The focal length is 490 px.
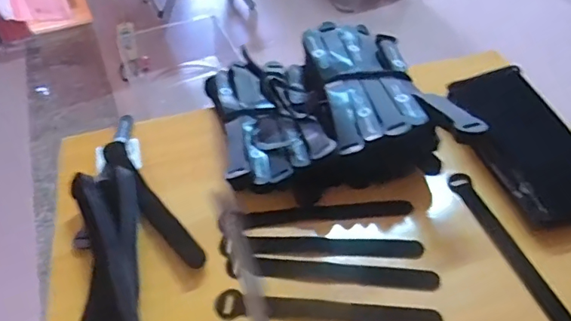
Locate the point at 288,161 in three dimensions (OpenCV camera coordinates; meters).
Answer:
(0.003, 0.001, 0.508)

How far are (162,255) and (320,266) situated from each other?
15.2 cm

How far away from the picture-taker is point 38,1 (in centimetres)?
153.8

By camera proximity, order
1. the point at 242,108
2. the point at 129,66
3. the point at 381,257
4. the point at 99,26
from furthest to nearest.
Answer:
the point at 99,26 → the point at 129,66 → the point at 242,108 → the point at 381,257

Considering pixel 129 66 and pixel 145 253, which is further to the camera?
pixel 129 66

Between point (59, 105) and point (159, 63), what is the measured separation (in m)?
0.32

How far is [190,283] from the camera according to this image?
45.7cm

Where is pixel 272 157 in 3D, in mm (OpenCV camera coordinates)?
(-14, -4, 527)

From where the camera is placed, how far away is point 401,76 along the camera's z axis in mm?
546

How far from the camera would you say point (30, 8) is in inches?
60.50

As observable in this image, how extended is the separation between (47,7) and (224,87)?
122.7cm

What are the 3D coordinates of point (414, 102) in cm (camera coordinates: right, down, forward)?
(13.2, -5.9, 50.1)

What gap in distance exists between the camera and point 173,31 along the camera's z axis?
63.64 inches

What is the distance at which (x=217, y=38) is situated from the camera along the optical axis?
1552 millimetres

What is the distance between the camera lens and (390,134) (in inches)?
18.92

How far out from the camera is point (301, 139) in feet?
1.71

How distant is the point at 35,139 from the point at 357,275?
1.18m

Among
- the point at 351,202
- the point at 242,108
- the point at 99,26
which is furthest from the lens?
the point at 99,26

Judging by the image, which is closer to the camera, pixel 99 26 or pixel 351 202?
pixel 351 202

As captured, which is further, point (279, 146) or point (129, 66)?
point (129, 66)

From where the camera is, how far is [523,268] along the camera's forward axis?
1.471 ft

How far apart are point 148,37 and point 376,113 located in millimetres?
1303

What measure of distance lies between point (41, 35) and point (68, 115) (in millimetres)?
524
